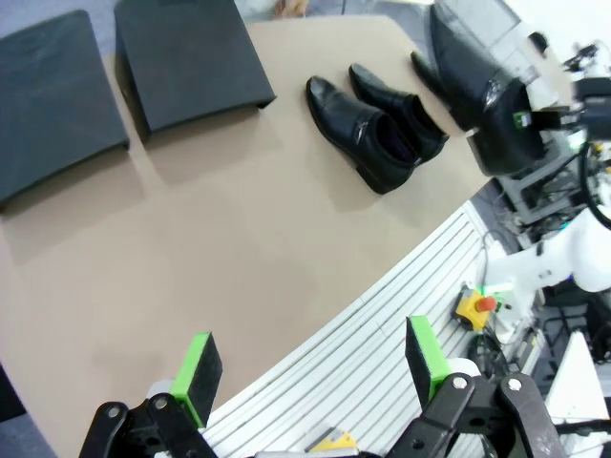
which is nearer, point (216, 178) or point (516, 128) point (516, 128)
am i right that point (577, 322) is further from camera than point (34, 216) Yes
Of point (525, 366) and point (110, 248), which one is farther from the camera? point (525, 366)
